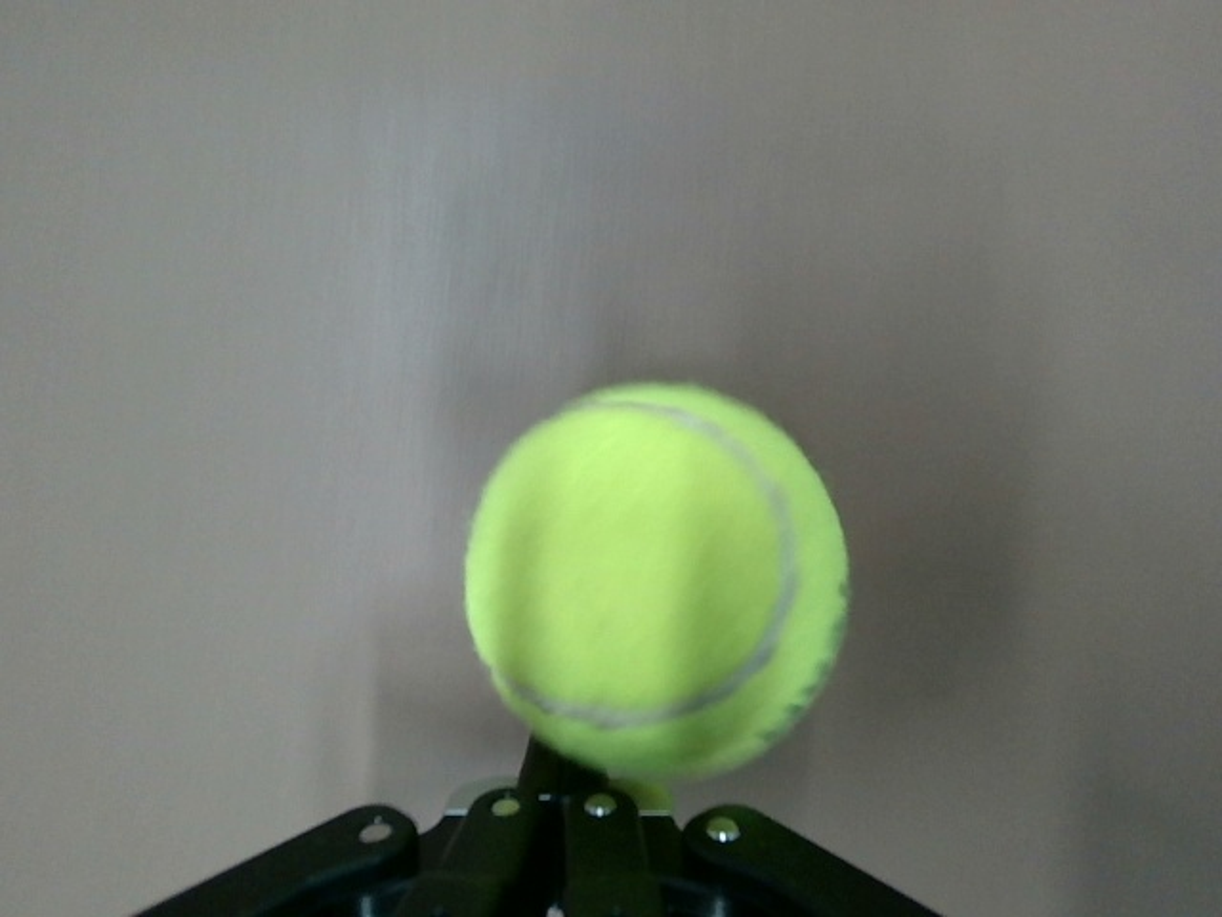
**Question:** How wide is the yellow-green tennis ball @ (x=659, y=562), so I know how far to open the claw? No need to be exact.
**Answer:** 6 centimetres

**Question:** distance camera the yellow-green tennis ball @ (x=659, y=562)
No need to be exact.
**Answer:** 11 centimetres

